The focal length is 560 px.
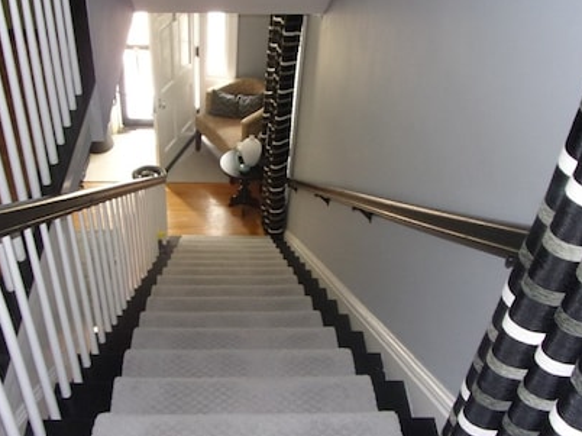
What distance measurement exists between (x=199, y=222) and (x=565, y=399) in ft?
18.0

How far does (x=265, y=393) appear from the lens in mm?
1755

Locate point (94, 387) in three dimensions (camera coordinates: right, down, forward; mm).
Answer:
(-590, 507, 1680)

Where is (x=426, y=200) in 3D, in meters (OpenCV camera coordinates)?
(0.44, -0.06, 1.90)

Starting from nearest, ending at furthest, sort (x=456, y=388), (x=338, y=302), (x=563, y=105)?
(x=563, y=105) < (x=456, y=388) < (x=338, y=302)

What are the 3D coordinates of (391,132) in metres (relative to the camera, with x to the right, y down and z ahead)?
(0.40, -0.34, 2.27)

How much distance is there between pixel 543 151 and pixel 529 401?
24.7 inches

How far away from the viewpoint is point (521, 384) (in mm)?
829

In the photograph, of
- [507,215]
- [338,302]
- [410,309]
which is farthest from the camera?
[338,302]

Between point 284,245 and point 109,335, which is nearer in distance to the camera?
point 109,335

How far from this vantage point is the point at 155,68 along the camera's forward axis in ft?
17.9

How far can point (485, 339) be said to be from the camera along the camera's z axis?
3.30 ft

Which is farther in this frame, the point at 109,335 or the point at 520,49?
the point at 109,335

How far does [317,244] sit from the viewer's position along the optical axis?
4.05m

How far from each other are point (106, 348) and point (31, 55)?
3.50 ft

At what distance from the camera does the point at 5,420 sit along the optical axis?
3.73 feet

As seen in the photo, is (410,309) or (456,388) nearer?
(456,388)

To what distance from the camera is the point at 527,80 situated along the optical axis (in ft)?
4.29

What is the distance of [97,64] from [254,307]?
1.39m

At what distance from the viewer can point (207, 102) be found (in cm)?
684

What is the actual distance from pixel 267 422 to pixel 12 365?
26.2 inches

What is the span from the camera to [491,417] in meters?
0.92

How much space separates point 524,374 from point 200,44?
21.2ft
